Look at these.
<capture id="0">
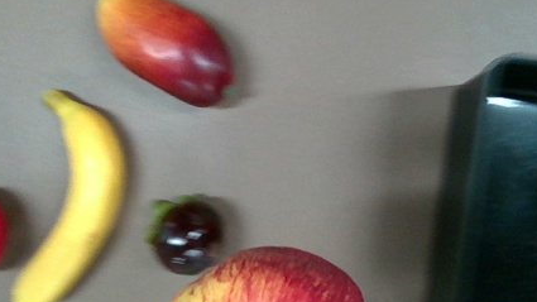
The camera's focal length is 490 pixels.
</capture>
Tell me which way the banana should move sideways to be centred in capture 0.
Right
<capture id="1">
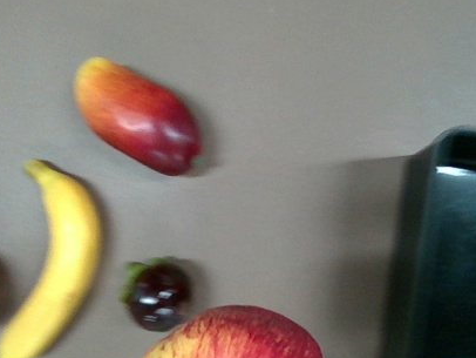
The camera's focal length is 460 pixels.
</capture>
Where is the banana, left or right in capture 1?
Left
